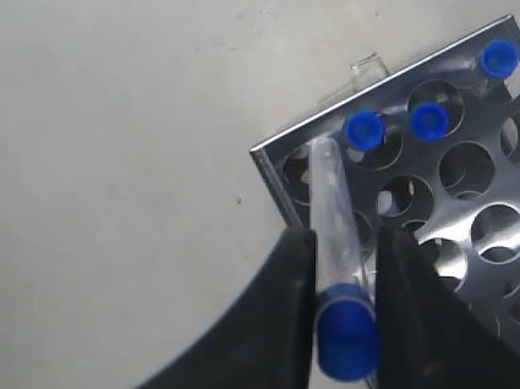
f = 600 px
Sweeping across the image from its right edge, which of the blue-capped tube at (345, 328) or the blue cap at (497, 61) would the gripper draw level with first? the blue cap
To find the blue-capped tube in a copy of this photo rotated 180 degrees, should you look on the right or left? left
